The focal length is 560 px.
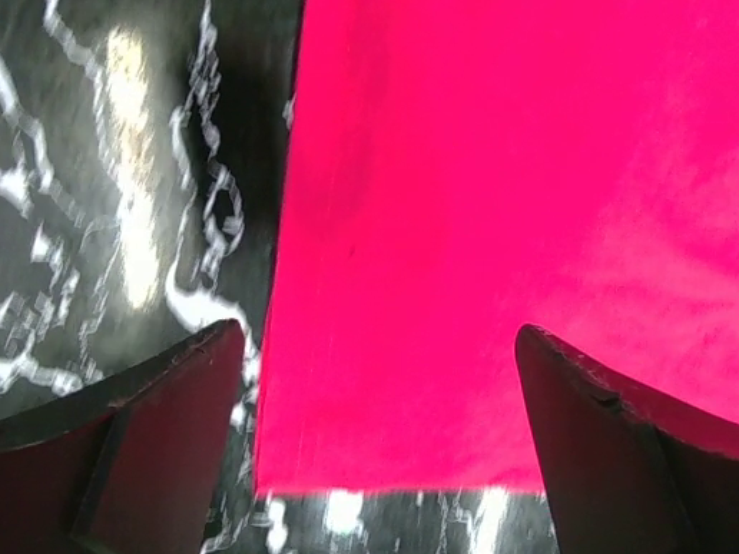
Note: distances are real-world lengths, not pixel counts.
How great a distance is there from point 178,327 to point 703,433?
162mm

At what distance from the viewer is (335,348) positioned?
20.8cm

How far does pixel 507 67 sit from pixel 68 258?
151 millimetres

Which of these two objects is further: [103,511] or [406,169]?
[406,169]

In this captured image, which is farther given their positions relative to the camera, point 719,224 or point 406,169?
point 719,224

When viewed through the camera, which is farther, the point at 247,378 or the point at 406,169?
the point at 247,378

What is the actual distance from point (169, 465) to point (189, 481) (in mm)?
13

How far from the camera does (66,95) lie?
0.157 meters

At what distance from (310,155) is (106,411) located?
109mm

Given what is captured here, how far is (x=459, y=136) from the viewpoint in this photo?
0.180 metres

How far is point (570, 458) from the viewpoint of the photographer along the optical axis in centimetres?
10.8

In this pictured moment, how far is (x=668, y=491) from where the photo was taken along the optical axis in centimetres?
7.0

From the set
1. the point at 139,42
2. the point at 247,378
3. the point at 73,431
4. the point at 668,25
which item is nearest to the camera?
the point at 73,431

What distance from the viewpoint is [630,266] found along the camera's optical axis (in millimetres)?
214

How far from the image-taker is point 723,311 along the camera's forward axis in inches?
9.12

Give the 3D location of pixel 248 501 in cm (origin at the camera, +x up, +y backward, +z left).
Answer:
(-9.3, -23.5, 5.0)

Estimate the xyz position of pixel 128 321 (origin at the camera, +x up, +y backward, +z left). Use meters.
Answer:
(-0.015, -0.190, 0.081)

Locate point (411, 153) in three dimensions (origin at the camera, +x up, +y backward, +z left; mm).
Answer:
(40, -180, -14)

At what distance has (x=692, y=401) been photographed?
0.250m

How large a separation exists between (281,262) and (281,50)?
67 mm

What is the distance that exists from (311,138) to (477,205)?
61 millimetres

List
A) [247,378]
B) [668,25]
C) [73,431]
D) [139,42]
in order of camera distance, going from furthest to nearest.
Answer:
[247,378], [668,25], [139,42], [73,431]

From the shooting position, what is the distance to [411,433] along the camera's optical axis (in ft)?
0.760
